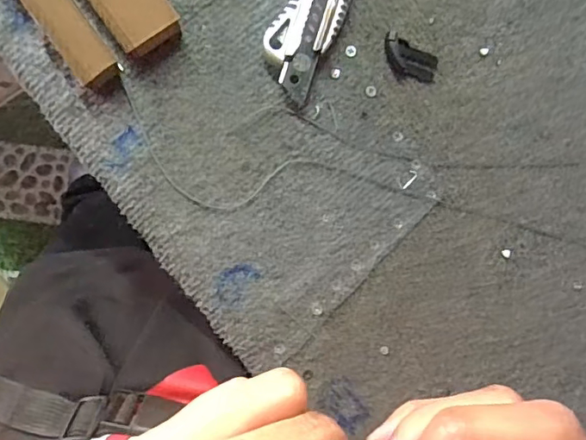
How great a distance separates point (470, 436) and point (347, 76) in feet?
0.765

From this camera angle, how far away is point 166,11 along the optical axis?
0.937 feet

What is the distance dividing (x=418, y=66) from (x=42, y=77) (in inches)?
8.78

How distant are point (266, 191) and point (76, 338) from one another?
6.17 inches

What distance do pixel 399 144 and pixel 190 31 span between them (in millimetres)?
143

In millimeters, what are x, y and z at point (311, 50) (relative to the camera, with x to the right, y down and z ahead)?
(11, -99, 302)

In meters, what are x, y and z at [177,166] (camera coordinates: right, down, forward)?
(-0.068, -0.031, 0.306)

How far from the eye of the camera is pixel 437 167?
0.330 m

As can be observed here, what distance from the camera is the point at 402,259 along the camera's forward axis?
0.328m

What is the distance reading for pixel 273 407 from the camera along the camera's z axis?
0.472ft

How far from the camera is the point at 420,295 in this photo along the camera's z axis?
33.1 cm

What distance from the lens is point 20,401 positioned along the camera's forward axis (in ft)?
0.997

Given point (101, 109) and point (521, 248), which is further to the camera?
point (521, 248)

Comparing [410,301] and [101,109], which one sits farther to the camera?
[410,301]

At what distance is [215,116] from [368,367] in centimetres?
18.1

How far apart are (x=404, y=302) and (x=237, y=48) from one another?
187 mm

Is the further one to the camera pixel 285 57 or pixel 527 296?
pixel 527 296

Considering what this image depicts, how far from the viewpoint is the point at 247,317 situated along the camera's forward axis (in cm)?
31.3

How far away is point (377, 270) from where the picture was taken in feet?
1.070

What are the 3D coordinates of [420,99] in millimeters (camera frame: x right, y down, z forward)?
(81, -76, 327)

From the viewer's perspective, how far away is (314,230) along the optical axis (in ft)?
1.050
